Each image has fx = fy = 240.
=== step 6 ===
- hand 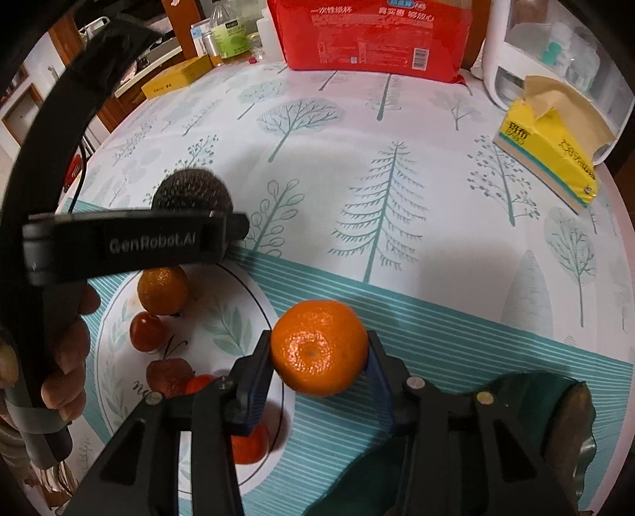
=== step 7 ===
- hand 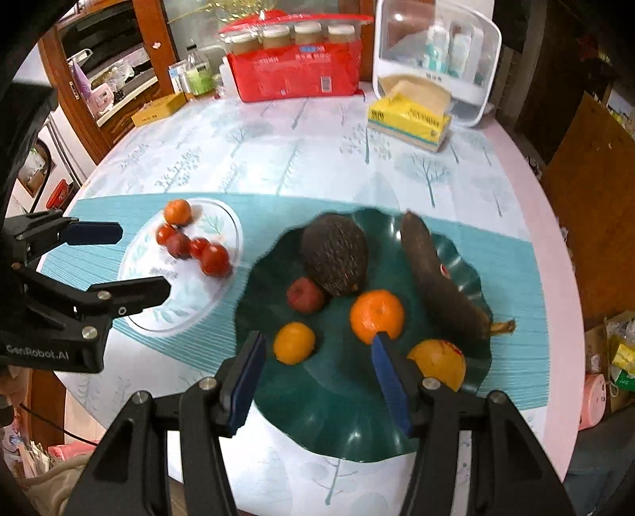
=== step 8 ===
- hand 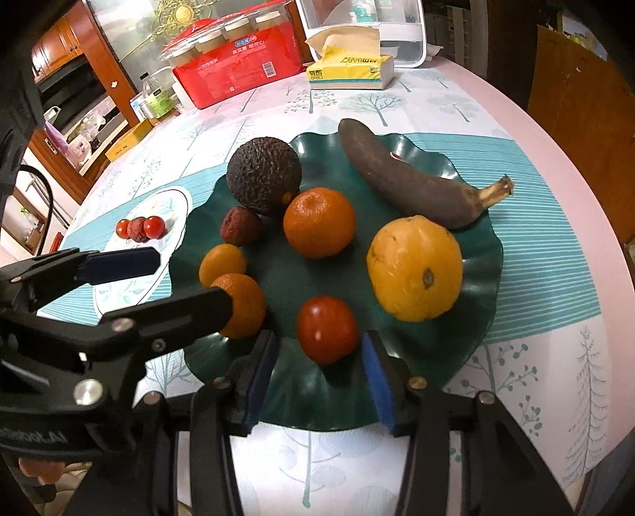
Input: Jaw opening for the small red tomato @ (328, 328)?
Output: 31 millimetres.
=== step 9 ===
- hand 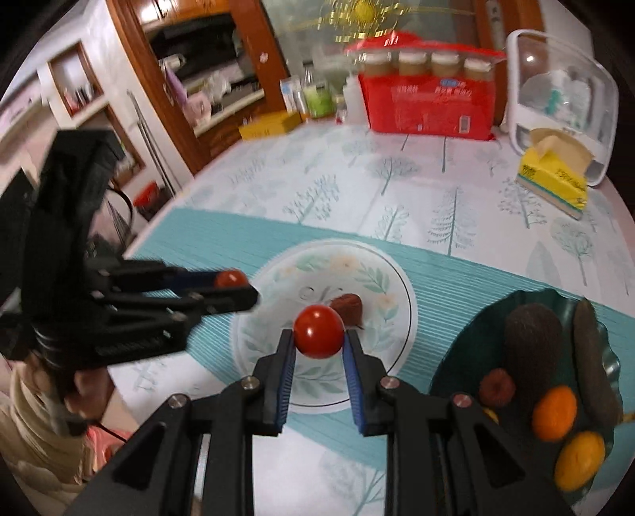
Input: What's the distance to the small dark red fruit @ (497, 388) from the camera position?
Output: 131 millimetres.
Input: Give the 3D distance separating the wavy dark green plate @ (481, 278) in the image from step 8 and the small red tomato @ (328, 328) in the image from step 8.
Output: 94 millimetres.
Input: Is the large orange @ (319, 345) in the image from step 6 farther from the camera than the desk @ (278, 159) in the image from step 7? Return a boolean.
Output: False
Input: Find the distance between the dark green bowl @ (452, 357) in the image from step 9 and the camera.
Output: 162 millimetres.
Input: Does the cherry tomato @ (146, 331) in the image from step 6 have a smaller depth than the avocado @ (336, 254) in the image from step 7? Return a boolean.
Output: True
